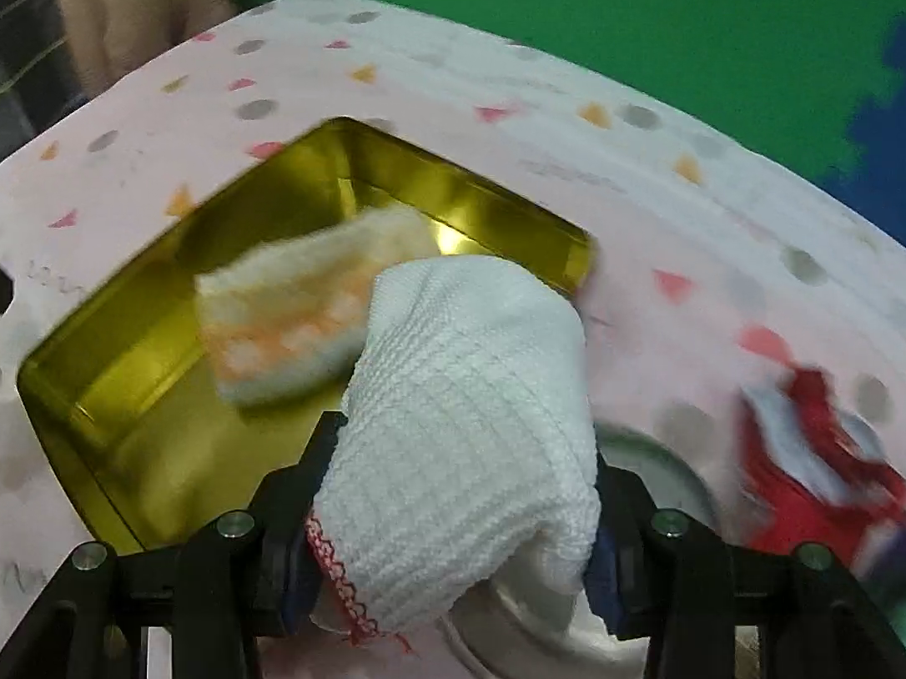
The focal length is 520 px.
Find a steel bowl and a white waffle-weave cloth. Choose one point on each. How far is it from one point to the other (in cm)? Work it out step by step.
Steel bowl: at (539, 671), depth ≈ 14.6 cm
White waffle-weave cloth: at (464, 395), depth ≈ 9.5 cm
Gap across the image ≈ 11.9 cm
Depth gap = 14.6 - 9.5 = 5.1 cm
Straight-line distance = √(gap across the image² + depth gap²) = √(11.9² + 5.1²) = 12.9 cm
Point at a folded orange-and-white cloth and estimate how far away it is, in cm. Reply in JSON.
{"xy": [289, 320], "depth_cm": 22.5}
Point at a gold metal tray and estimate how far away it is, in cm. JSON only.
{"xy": [122, 379], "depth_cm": 23.1}
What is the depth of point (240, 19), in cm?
50.5
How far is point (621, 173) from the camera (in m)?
0.333
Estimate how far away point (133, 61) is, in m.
0.500
